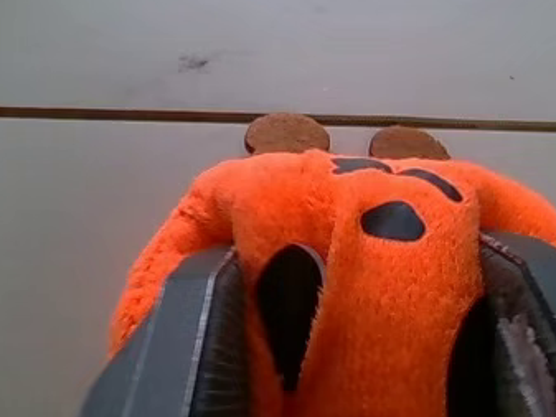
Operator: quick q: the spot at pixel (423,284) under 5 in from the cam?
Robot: yep
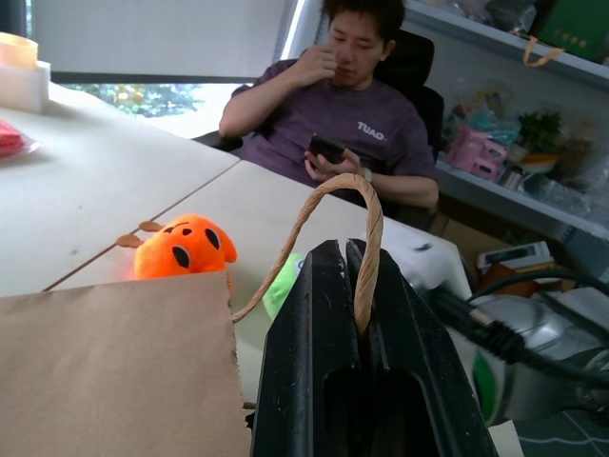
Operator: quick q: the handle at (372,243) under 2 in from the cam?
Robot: nope
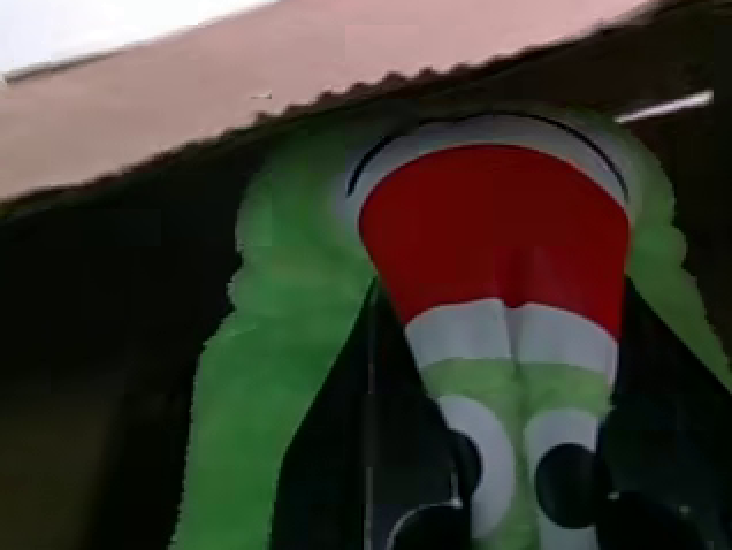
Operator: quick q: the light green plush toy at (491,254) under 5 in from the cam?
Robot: yep
